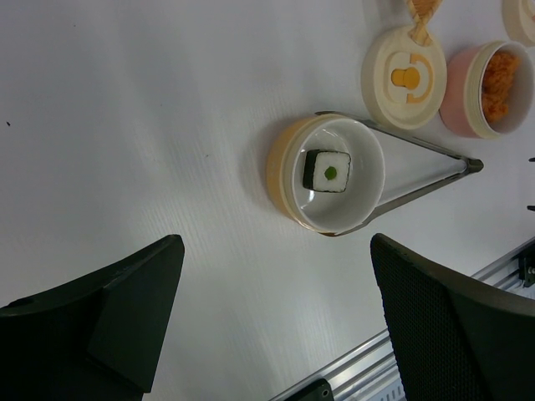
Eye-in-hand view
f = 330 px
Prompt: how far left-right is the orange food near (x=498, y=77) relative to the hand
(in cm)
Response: right: 27.6 cm

